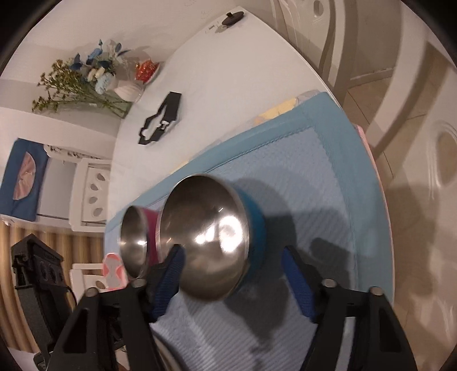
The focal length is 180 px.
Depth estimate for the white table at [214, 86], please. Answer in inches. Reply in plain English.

10.6 inches.

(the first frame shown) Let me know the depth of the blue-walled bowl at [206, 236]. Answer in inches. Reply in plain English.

It's about 7.1 inches away.

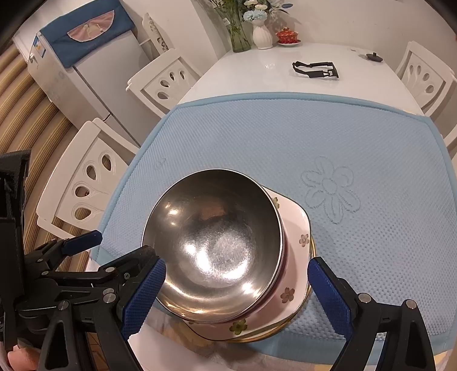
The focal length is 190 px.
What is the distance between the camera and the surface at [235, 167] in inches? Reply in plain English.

Its depth is about 12.2 inches.

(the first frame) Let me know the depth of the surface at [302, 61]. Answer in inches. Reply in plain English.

About 6.7 inches from the camera.

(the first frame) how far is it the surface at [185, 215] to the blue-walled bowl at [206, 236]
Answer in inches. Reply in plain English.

They're about 1.2 inches apart.

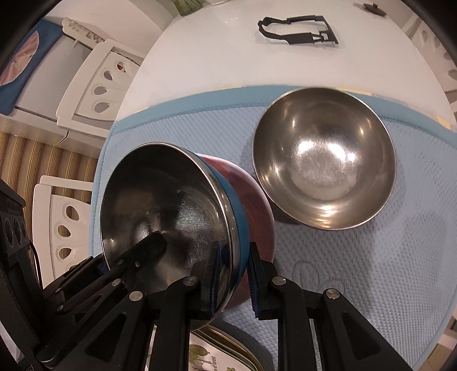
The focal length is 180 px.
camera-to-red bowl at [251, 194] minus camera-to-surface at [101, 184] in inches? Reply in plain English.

Approximately -6.9 inches.

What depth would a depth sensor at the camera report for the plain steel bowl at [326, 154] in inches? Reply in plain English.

Roughly 5.1 inches.

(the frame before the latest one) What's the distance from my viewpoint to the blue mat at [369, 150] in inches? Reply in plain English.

Close to 9.6 inches.

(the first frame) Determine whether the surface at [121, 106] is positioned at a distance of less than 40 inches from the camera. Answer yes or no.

Yes.

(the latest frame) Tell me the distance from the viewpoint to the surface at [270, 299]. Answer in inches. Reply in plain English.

I'd estimate 2.6 inches.

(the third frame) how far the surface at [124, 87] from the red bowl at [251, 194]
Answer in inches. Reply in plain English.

Just about 21.7 inches.

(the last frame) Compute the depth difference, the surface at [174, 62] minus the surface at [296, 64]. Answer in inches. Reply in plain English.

3.9 inches farther.

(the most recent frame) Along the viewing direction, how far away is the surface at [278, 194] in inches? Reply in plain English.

I'd say 4.7 inches.

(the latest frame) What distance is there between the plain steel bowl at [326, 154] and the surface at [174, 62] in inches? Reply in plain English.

About 14.4 inches.

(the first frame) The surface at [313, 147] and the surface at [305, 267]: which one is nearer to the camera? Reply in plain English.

The surface at [305, 267] is nearer.

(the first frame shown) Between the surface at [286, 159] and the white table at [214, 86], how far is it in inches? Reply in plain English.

Somewhere around 8.7 inches.

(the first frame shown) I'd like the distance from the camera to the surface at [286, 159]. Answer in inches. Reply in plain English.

The depth is 6.3 inches.

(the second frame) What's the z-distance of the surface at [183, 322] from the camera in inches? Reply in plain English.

About 7.7 inches from the camera.

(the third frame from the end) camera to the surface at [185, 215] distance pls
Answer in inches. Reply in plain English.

Depth: 7.2 inches.

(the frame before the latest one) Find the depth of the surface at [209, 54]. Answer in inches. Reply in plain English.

Looks like 28.4 inches.

